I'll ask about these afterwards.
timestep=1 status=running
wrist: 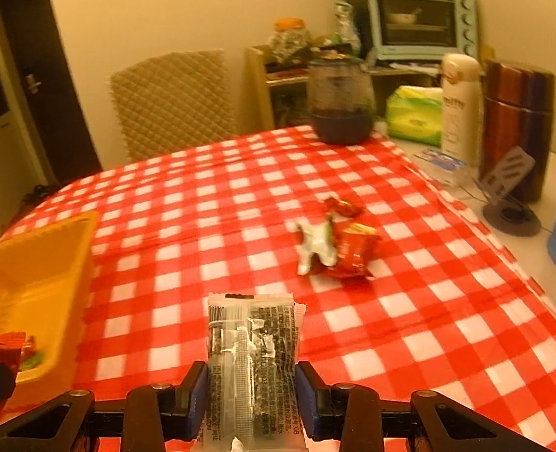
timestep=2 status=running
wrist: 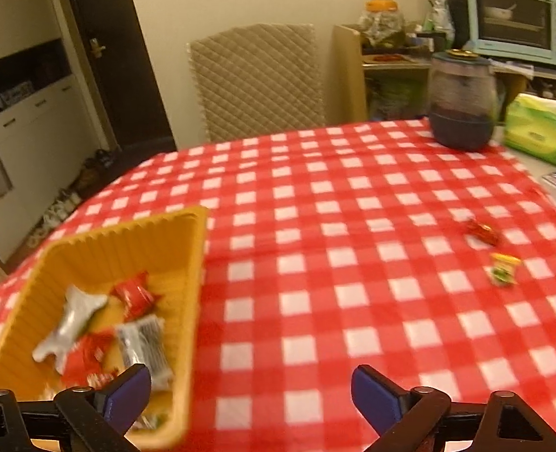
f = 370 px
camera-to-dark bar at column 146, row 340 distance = 305mm
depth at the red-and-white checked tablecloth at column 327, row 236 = 426mm
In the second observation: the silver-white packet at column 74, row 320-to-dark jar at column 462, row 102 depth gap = 191mm
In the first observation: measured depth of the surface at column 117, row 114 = 1219mm
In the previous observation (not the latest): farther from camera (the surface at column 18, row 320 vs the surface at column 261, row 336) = The surface at column 18, row 320
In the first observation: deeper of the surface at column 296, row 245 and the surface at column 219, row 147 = The surface at column 219, row 147
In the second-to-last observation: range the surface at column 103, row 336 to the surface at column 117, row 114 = 1101mm
